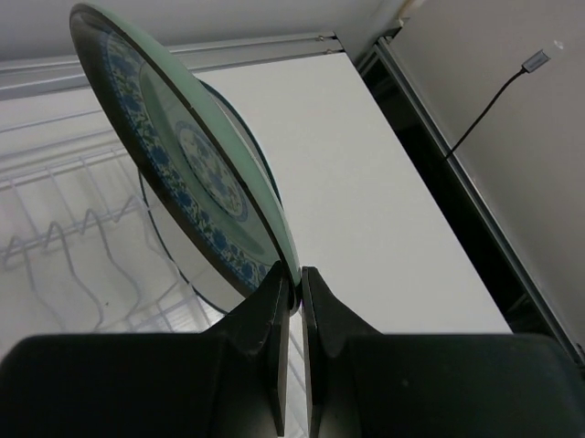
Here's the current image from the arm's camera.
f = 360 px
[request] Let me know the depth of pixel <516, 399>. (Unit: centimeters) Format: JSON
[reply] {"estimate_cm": 3.0}
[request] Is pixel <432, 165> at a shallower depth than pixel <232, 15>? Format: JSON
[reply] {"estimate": false}
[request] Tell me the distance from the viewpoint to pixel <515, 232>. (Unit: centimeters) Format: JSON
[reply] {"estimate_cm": 71.9}
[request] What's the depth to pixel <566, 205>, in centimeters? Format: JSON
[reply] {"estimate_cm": 63.4}
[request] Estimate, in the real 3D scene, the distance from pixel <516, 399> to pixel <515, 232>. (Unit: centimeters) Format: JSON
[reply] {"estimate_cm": 80.5}
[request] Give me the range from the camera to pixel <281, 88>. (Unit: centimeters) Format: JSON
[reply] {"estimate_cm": 52.5}
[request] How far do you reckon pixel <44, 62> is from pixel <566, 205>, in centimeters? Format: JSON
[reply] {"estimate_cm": 80.6}
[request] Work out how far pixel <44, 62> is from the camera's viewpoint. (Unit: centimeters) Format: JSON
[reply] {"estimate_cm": 38.7}
